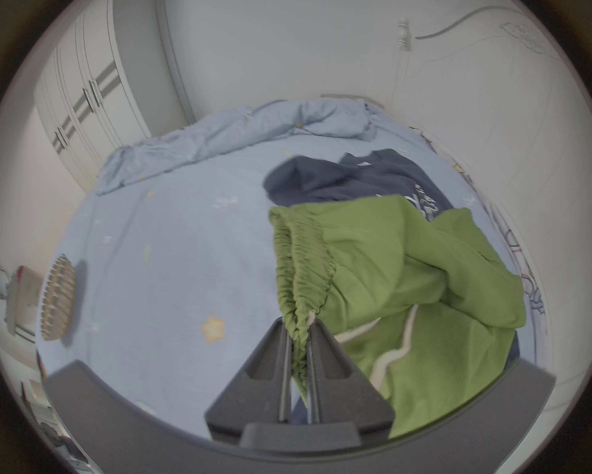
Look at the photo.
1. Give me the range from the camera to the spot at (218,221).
approximately 283 millimeters
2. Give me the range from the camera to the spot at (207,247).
approximately 254 millimeters
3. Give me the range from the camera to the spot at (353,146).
approximately 424 millimeters
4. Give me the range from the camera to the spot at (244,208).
approximately 297 millimeters
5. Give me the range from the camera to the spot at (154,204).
approximately 338 millimeters
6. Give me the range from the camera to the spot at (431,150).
approximately 416 millimeters
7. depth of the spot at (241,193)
approximately 325 millimeters
